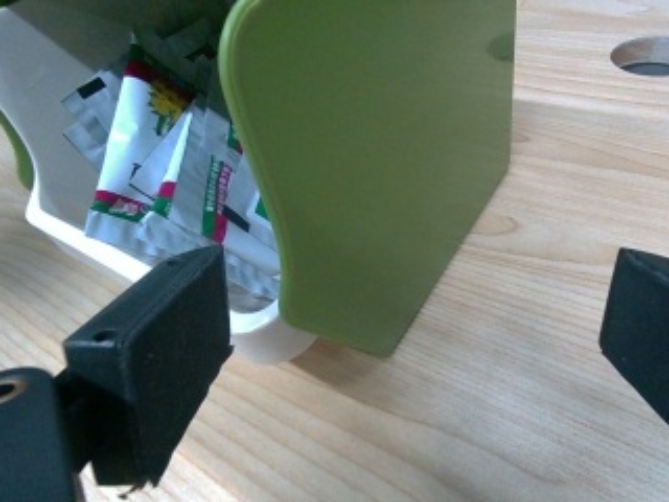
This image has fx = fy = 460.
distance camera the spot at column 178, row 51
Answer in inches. 7.3 in
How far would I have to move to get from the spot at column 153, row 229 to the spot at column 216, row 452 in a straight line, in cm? 8.0 cm
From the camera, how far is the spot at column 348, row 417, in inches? 6.2 in
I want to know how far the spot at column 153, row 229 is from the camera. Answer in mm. 145 mm
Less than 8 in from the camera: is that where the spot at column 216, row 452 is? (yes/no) yes
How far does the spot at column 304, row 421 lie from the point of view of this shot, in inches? 6.3 in
